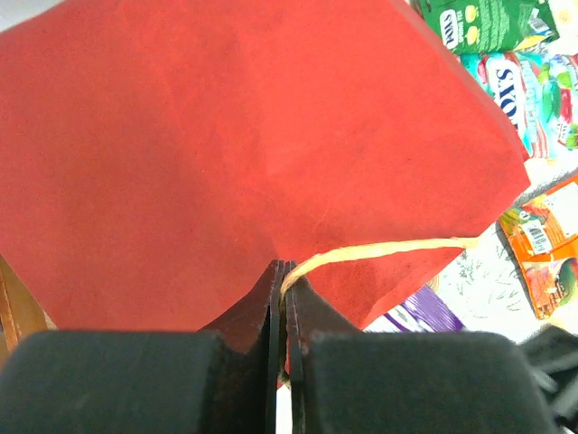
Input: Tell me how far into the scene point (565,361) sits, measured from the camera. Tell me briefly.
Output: Point (565,361) lies at roughly 0.214 metres from the camera.
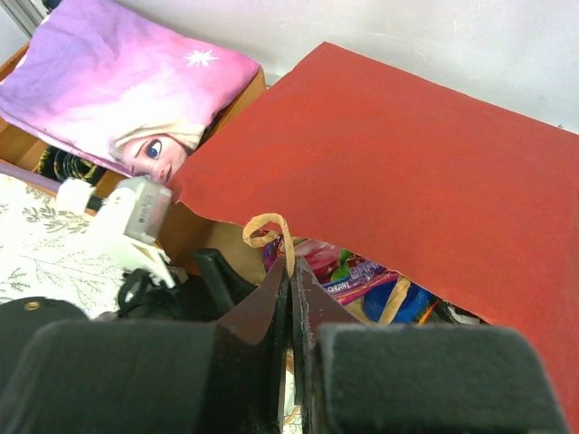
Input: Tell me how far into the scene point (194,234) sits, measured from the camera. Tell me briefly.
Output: Point (194,234) lies at roughly 0.376 metres from the camera.
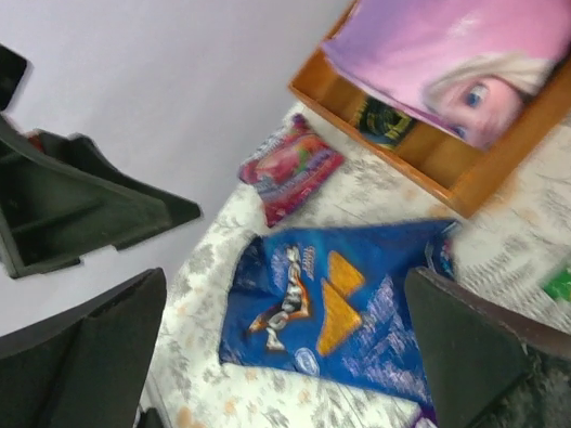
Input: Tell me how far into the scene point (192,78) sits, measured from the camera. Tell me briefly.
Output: Point (192,78) lies at roughly 0.635 metres from the camera.
